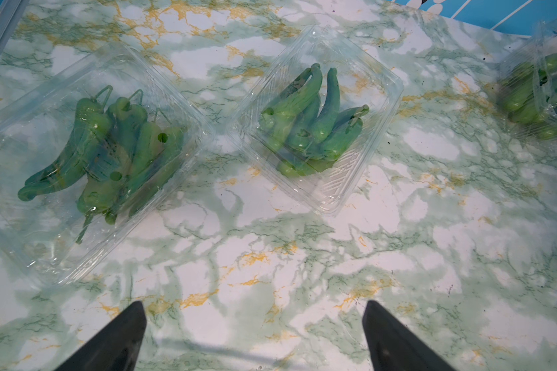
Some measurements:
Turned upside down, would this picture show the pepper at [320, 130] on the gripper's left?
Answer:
yes
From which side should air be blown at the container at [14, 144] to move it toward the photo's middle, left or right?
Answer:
left
